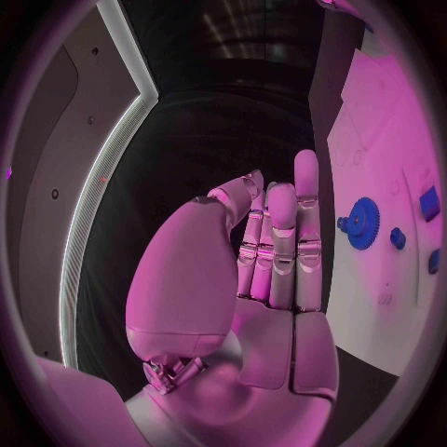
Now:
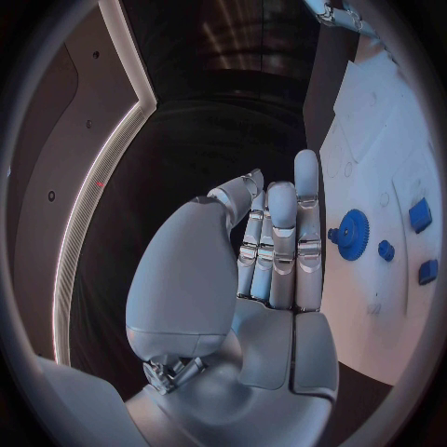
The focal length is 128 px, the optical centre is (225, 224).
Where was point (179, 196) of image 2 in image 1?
[183, 187]
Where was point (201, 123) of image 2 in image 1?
[204, 113]
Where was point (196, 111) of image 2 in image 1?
[198, 102]
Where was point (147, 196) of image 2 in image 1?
[151, 188]
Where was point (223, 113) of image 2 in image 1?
[226, 103]
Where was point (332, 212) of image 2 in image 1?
[342, 201]
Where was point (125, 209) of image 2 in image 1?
[129, 202]
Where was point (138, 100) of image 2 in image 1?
[139, 93]
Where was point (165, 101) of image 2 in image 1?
[167, 93]
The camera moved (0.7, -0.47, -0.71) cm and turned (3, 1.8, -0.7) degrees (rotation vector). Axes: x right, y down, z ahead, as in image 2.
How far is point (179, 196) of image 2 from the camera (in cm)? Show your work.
Match in image 1: (183, 187)
Lens distortion: too large to triangulate
Depth ~ 75.3 cm
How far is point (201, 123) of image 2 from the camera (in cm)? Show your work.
Match in image 1: (204, 113)
Lens distortion: too large to triangulate
Depth ~ 93.9 cm
